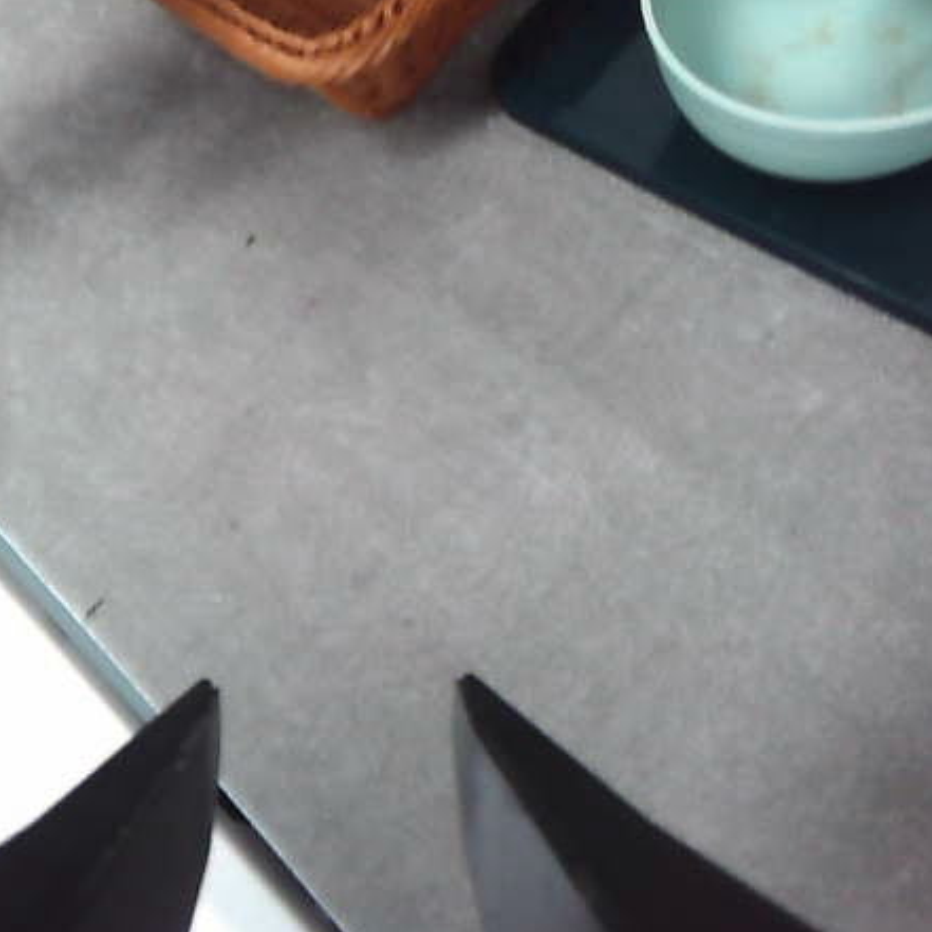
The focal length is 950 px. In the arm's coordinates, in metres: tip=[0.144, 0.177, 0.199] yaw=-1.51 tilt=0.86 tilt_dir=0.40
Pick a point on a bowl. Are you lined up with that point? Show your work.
Bowl: pixel (823, 70)
Going straight down, the gripper lands at: (550, 828)
Gap right in the image ≈ 0.114 m
Gap up in the image ≈ 0.243 m
Image right, in the arm's axes = (cos(yaw), sin(yaw)) = (cos(-1.51), sin(-1.51)) = (0.061, -0.998)
Image up, in the arm's axes = (-sin(yaw), cos(yaw)) = (0.998, 0.061)
Move = gap right * image right + gap up * image up = 0.114 * (0.061, -0.998) + 0.243 * (0.998, 0.061) = (0.249, -0.099) m
Target = tip + move = (0.144, 0.177) + (0.249, -0.099) = (0.393, 0.078) m
Length of the move = sqrt(0.249^2 + (-0.099)^2) = 0.268 m
Lined up (within 0.02 m)? 0.268 >= 0.02, so no
